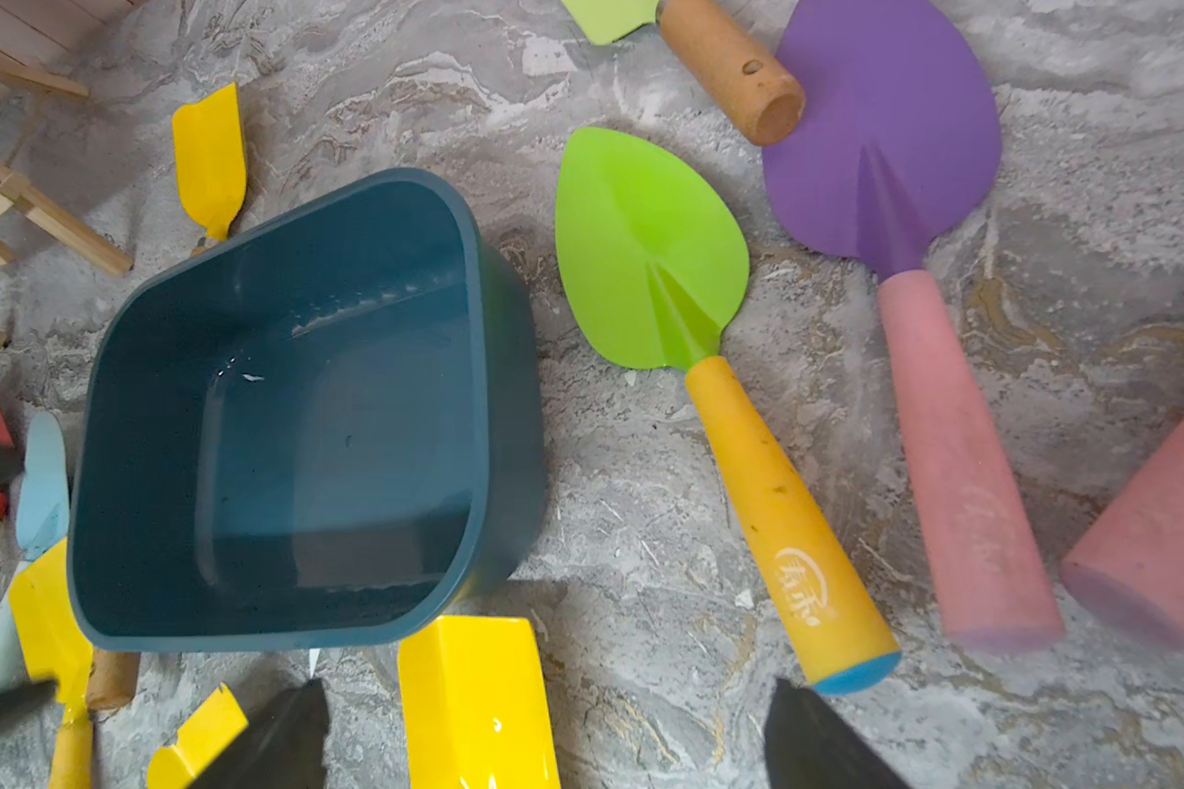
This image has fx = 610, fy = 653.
**Find the true width of the yellow handle at (x=837, y=631).**
The yellow handle at (x=837, y=631): about 23 mm.

